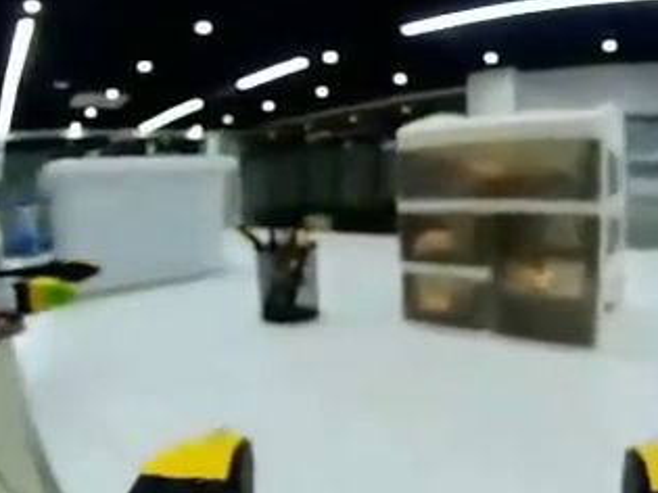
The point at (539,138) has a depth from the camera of 36.8 centimeters.
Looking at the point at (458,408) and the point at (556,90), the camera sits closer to the point at (458,408).
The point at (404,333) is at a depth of 49.2 centimeters.
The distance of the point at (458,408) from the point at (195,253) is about 72.0 centimeters.
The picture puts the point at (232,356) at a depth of 45.6 centimeters.
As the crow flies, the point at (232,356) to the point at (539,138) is 37.7 centimeters.
